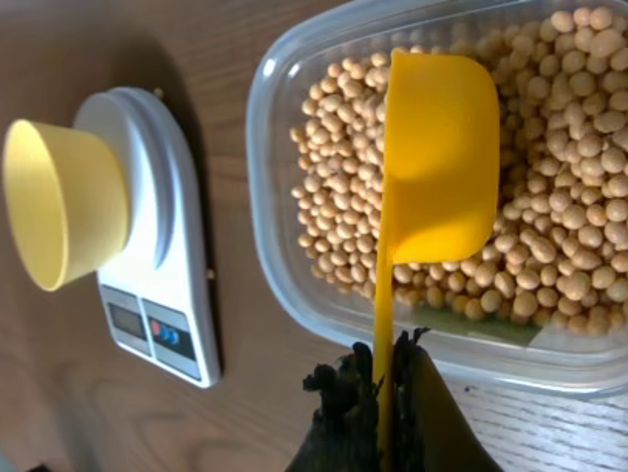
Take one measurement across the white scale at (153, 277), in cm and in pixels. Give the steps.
Actual size: about 21.8 cm
Edge pixels: (126, 88), (168, 370)
Size in pixels = sqrt((168 - 126)^2 + (370 - 88)^2) = 285 px
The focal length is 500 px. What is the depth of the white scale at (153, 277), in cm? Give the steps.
Distance = focal length * actual size / size in pixels = 500 * 21.8 / 285 = 38.2 cm
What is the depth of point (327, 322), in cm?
19.0
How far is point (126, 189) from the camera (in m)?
0.349
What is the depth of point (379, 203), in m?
0.186
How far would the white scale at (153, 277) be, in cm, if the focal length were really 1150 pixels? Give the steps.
Distance = focal length * actual size / size in pixels = 1150 * 21.8 / 285 = 88.0 cm
